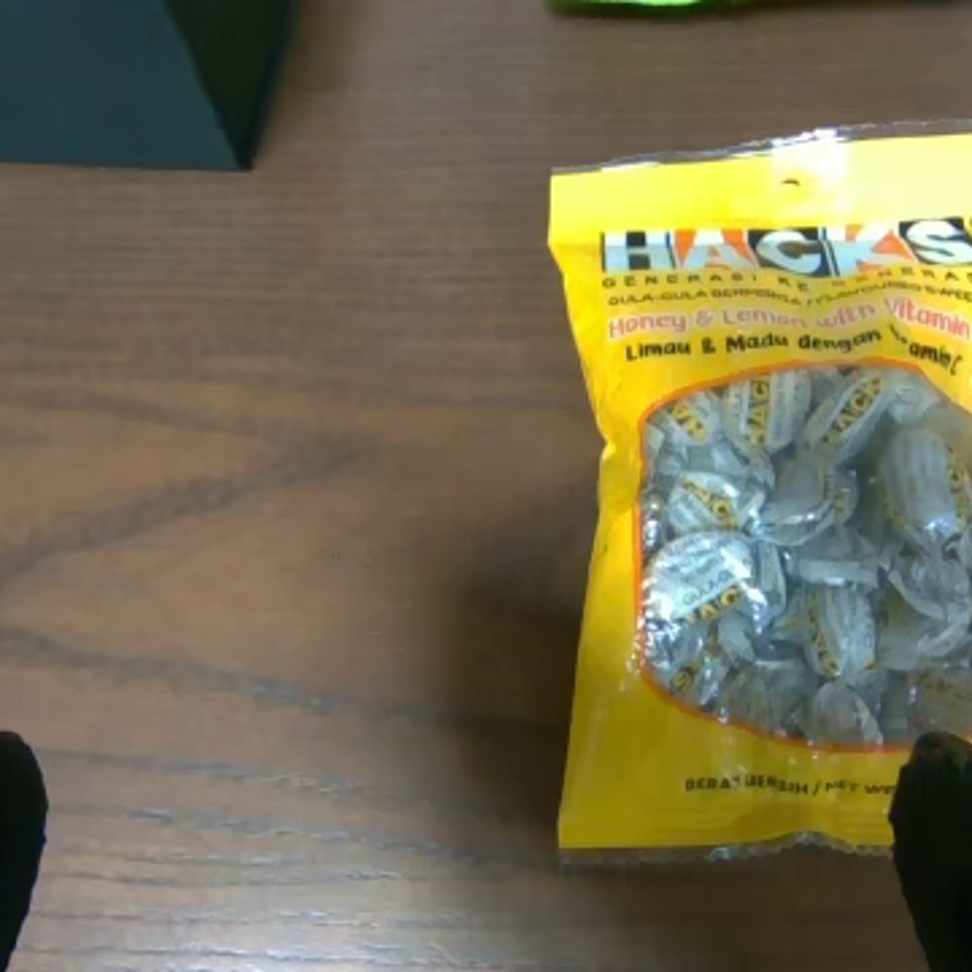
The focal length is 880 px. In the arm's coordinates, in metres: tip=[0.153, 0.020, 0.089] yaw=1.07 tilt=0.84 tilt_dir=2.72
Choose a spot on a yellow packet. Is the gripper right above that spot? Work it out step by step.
Yellow packet: at (835, 608)
Spot straight below the gripper: (506, 832)
Offset right in the image ≈ 0.067 m
Offset up in the image ≈ 0.041 m
Image right, in the arm's axes = (cos(yaw), sin(yaw)) = (cos(1.07), sin(1.07)) = (0.480, 0.877)
Image up, in the arm's axes = (-sin(yaw), cos(yaw)) = (-0.877, 0.480)
Move = offset right * image right + offset up * image up = 0.067 * (0.480, 0.877) + 0.041 * (-0.877, 0.480) = (-0.004, 0.078) m
Goal = tip + move = (0.153, 0.020) + (-0.004, 0.078) = (0.149, 0.098) m
Distance to move = sqrt((-0.004)^2 + 0.078^2) = 0.078 m
Lined up (within 0.02 m)? 0.078 >= 0.02, so no
